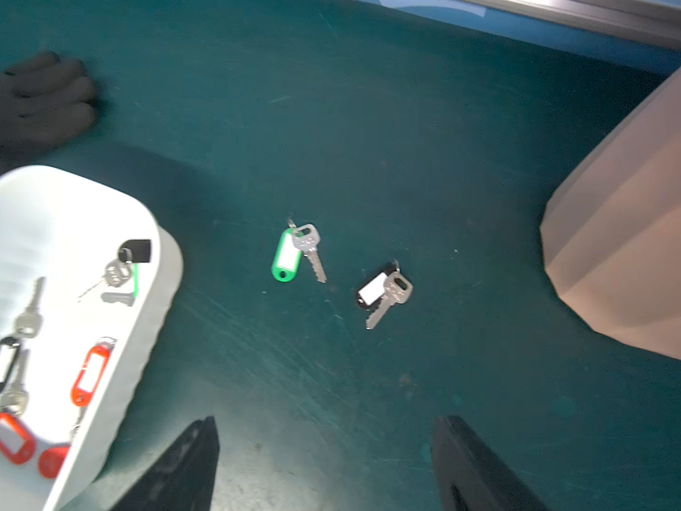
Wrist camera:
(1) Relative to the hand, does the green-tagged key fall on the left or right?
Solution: left
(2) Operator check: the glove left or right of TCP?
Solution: left
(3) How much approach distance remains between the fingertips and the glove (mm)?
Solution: 288 mm
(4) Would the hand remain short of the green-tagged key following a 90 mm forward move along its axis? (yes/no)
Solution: yes
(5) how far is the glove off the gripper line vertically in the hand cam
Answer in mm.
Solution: 73 mm up
